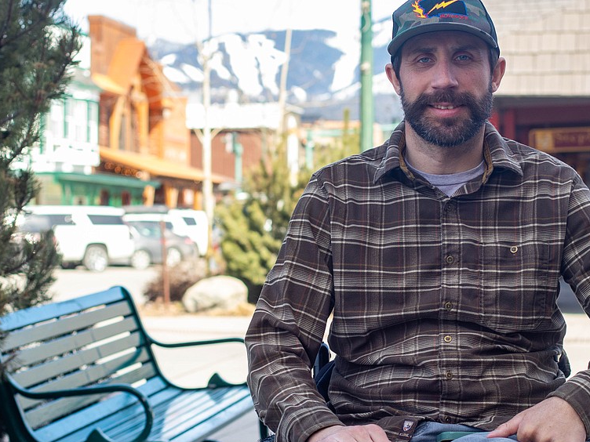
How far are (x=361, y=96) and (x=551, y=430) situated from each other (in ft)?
27.5

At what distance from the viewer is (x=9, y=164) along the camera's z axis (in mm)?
3482

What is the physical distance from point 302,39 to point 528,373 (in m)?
27.2

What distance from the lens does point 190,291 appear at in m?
13.8

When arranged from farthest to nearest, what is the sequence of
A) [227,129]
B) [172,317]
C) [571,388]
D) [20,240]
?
1. [227,129]
2. [172,317]
3. [20,240]
4. [571,388]

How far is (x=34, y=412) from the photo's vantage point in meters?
3.90

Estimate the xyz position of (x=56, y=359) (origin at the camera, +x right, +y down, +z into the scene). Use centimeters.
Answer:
(-101, 59, 435)

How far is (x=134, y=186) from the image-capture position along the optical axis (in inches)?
1664

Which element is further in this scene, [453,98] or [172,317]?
[172,317]

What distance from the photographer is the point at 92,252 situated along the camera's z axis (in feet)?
87.4

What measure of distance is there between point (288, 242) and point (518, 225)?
598 millimetres

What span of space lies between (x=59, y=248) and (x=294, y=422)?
1662mm

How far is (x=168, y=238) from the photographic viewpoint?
27373 millimetres

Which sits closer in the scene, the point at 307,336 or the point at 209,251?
the point at 307,336

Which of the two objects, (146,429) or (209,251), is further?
(209,251)

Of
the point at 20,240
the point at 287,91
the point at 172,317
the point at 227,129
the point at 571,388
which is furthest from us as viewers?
the point at 227,129

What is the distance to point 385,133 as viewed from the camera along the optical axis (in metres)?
65.9

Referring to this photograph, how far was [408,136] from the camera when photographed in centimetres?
286

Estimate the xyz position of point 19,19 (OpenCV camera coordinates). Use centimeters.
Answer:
(-92, -68, 346)

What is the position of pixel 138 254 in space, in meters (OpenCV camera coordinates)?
(-4.20, 0.89, 27.56)

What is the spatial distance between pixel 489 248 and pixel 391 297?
0.28 m

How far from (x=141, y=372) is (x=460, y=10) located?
2932 mm

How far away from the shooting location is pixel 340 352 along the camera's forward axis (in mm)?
2700
